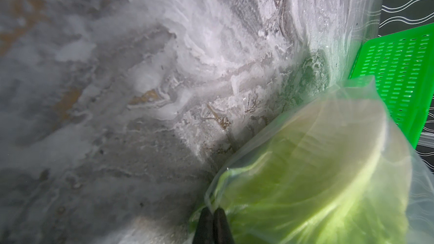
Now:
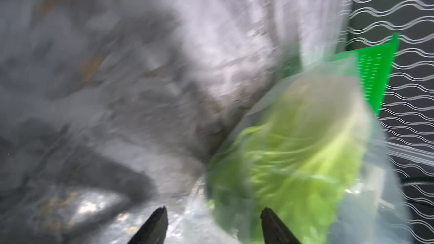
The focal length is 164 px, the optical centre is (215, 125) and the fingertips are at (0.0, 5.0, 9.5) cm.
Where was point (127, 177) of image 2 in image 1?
[124, 213]
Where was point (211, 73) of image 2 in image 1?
[215, 85]
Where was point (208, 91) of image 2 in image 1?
[212, 107]
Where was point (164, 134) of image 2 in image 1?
[164, 161]
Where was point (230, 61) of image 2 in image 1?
[237, 68]
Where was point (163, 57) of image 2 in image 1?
[155, 78]
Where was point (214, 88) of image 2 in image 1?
[219, 102]
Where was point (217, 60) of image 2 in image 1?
[221, 70]
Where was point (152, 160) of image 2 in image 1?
[151, 190]
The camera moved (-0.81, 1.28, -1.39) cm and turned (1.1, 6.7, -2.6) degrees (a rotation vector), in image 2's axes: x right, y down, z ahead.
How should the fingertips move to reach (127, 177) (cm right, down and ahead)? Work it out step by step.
Match in image 1: (124, 213)
Lens distortion: small
Without the rotation = (124, 213) rotated by (-1.1, -6.7, 2.6) degrees = (91, 219)
Parallax in y = 219 - 177 = 42 px
Pixels from centre = 219 - 125 = 94 px
Depth = (focal length · move down - pixels from centre · move ahead) / parallax = (164 · 1.28 - 94 · (-1.39)) / 42 = (209.92 - (-130.66)) / 42 = 340.58 / 42 = 8.1 cm
Right of the camera ≈ -4.3 cm
Down from the camera ≈ 2.4 cm
Offset = (right, down, depth) - fingertips = (-4.3, 2.4, 8.1) - (0.0, 5.0, 9.5) = (-4.3, -2.6, -1.4) cm
Is that point where the fingertips would close? no
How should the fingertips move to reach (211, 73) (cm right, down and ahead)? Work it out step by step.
Match in image 1: (215, 85)
Lens distortion: small
Without the rotation = (215, 85) rotated by (-1.1, -6.7, 2.6) degrees = (198, 88)
Parallax in y = 88 - 73 = 15 px
Pixels from centre = 88 - 125 = -37 px
Depth = (focal length · move down - pixels from centre · move ahead) / parallax = (164 · 1.28 - (-37) · (-1.39)) / 15 = (209.92 - 51.43) / 15 = 158.49 / 15 = 10.6 cm
Right of the camera ≈ -0.2 cm
Down from the camera ≈ -3.2 cm
Offset = (right, down, depth) - fingertips = (-0.2, -3.2, 10.6) - (0.0, 5.0, 9.5) = (-0.2, -8.2, 1.1) cm
Is that point where the fingertips would close? no
